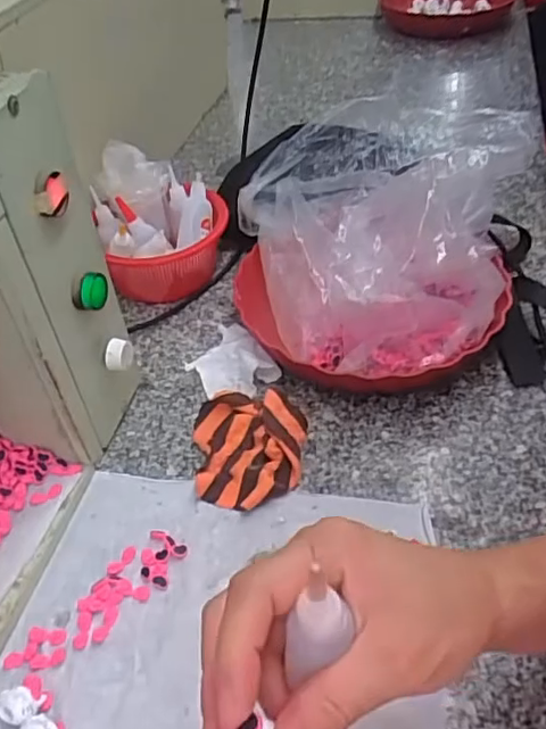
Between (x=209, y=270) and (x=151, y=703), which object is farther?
(x=209, y=270)

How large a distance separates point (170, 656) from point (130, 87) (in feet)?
4.26

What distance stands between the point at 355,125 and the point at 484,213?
0.21m

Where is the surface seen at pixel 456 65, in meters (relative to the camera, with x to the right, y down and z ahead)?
(0.312, -0.510, 1.112)

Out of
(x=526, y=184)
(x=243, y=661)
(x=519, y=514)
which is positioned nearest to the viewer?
(x=243, y=661)

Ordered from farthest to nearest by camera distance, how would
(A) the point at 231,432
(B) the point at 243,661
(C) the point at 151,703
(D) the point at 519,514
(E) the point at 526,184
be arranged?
1. (E) the point at 526,184
2. (A) the point at 231,432
3. (D) the point at 519,514
4. (C) the point at 151,703
5. (B) the point at 243,661

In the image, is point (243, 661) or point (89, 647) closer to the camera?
point (243, 661)

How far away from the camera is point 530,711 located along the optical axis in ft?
1.26

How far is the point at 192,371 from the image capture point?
60.3 cm

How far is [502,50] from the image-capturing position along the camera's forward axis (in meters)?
1.12

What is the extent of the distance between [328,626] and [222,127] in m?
0.90

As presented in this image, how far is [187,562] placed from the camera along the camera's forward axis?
1.513 ft

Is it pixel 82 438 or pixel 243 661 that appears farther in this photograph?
pixel 82 438

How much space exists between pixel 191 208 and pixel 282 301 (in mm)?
171

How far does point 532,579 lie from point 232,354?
368 mm

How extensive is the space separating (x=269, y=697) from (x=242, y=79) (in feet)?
3.45

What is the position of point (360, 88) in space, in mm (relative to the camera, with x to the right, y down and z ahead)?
(143, -456, 1070)

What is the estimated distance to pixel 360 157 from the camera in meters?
0.66

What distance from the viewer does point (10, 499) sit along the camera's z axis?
1.576ft

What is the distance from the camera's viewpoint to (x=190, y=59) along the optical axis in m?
1.37

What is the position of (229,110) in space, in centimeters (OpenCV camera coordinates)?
(-7.0, -40.4, 102.3)

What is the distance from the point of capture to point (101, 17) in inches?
44.82

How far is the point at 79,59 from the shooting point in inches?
49.34
